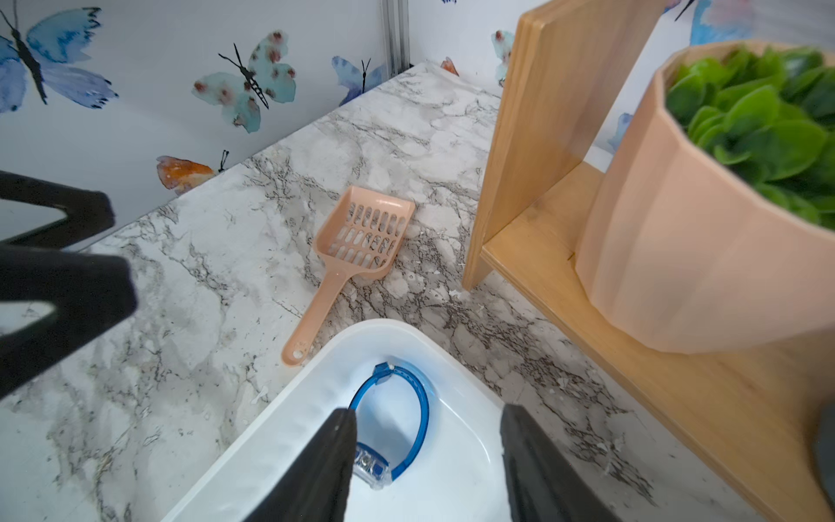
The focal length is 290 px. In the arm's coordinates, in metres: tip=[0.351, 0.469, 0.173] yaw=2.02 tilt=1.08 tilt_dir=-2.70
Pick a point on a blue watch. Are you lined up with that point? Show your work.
Blue watch: at (377, 472)
Where the gripper would land if lowered vertically: (416, 455)
Error right in the picture ≈ -0.026 m
Error up in the picture ≈ -0.010 m
Picture right, in the arm's axes = (cos(yaw), sin(yaw)) = (cos(2.02), sin(2.02)) = (-0.434, 0.901)
Picture up, in the arm's axes = (-sin(yaw), cos(yaw)) = (-0.901, -0.434)
Move = error right × picture right + error up × picture up = -0.026 × (-0.434, 0.901) + (-0.010) × (-0.901, -0.434) = (0.020, -0.019) m
Target = tip + move = (0.351, 0.469) + (0.020, -0.019) = (0.371, 0.450) m
Distance to move = √(0.020² + (-0.019)²) = 0.028 m
Lined up (within 0.02 m)? 0.028 ≥ 0.02, so no
